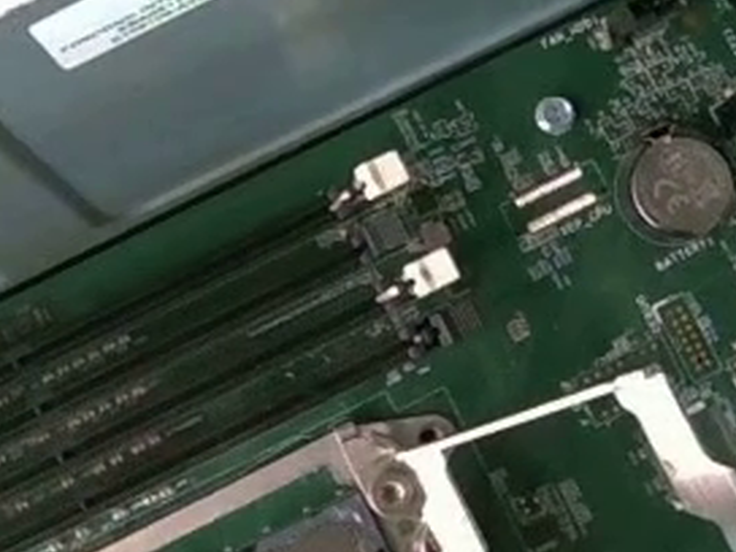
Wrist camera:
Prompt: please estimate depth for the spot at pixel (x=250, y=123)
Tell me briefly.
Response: The estimated depth of the spot at pixel (x=250, y=123) from the camera is 185 mm.

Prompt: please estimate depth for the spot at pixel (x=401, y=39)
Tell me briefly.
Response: The estimated depth of the spot at pixel (x=401, y=39) from the camera is 182 mm.

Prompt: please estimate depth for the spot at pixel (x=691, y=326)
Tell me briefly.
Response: The estimated depth of the spot at pixel (x=691, y=326) from the camera is 222 mm.

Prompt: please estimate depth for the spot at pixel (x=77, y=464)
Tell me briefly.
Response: The estimated depth of the spot at pixel (x=77, y=464) from the camera is 205 mm.

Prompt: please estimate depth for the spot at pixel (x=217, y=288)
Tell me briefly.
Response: The estimated depth of the spot at pixel (x=217, y=288) from the camera is 211 mm.

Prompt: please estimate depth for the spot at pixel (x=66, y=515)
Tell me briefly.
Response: The estimated depth of the spot at pixel (x=66, y=515) from the camera is 203 mm.

